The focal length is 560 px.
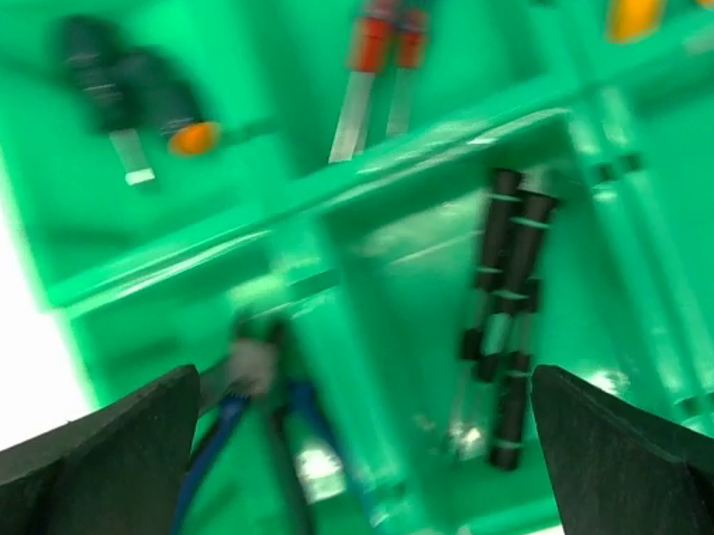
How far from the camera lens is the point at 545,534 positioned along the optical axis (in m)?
0.276

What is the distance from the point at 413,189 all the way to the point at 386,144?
3.8 centimetres

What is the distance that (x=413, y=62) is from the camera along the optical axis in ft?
0.891

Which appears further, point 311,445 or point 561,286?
point 311,445

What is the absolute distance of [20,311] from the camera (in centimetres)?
34.5

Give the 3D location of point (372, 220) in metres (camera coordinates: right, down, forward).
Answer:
(0.007, -0.022, 0.265)

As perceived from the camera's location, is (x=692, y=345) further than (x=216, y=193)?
No

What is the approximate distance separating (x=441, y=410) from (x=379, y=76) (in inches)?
6.80

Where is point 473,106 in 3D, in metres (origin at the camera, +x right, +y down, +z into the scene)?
(0.042, -0.057, 0.198)

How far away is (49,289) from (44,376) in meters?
0.134

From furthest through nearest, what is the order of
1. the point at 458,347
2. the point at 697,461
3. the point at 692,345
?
1. the point at 458,347
2. the point at 692,345
3. the point at 697,461

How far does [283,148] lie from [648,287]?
14.3cm

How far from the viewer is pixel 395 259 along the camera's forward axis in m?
0.286

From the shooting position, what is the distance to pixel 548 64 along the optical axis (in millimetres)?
192

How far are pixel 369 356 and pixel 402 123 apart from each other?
0.125m

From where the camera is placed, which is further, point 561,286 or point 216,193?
point 216,193

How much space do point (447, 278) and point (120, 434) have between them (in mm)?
202

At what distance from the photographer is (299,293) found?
220 millimetres

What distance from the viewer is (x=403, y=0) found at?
0.847 feet

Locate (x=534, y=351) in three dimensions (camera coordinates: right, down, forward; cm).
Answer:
(8.8, 4.1, 27.0)

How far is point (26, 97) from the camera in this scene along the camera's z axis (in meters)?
0.270

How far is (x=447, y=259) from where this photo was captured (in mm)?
281

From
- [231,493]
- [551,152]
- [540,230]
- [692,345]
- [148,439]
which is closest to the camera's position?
[148,439]
